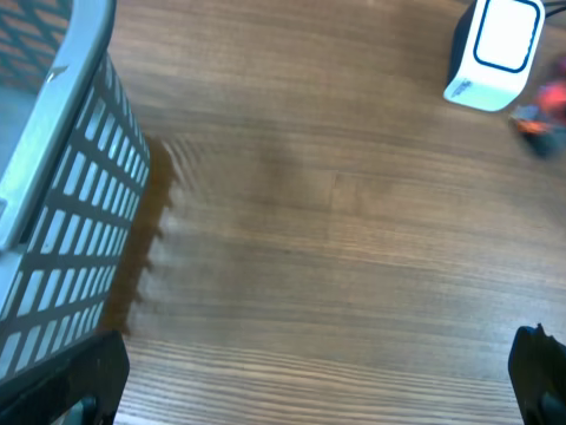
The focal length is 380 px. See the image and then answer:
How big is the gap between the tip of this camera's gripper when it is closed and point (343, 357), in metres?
0.38

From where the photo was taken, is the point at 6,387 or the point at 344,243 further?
the point at 344,243

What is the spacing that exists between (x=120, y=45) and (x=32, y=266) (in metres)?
0.35

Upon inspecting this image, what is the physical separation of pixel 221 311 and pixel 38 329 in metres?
0.21

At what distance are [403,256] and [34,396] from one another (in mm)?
438

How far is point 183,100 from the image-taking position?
1.557 ft

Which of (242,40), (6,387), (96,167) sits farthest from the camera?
(242,40)

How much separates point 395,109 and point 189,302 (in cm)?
35.0

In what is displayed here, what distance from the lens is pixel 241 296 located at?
44.5cm

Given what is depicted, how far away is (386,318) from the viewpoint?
451mm

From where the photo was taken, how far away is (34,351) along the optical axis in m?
0.26

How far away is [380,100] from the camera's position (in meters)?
0.49

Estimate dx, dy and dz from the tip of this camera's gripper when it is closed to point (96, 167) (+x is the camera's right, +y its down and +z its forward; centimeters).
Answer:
(-13.3, -6.5, 17.5)

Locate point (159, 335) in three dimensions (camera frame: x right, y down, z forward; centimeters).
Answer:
(-13.4, 13.5, 43.4)

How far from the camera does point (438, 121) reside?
1.615 ft

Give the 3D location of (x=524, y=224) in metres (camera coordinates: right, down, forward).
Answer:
(0.322, 0.016, 0.479)

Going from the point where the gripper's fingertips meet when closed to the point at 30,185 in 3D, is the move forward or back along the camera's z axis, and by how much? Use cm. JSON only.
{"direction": "forward", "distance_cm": 7.8}

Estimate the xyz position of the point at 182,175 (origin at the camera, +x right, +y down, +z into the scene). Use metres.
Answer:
(-0.116, -0.044, 0.461)

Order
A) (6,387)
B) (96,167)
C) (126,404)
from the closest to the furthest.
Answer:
1. (6,387)
2. (96,167)
3. (126,404)

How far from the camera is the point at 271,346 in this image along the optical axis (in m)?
0.44

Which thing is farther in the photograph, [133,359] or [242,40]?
[242,40]

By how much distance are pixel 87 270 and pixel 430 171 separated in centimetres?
39.6

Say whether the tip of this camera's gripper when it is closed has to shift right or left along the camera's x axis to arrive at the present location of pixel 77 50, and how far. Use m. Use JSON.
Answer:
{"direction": "left", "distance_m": 0.101}

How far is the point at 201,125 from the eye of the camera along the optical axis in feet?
1.55

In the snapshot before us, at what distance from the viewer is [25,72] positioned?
1.255 ft

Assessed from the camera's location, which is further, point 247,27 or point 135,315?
point 247,27

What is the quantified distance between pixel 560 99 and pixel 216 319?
407 millimetres
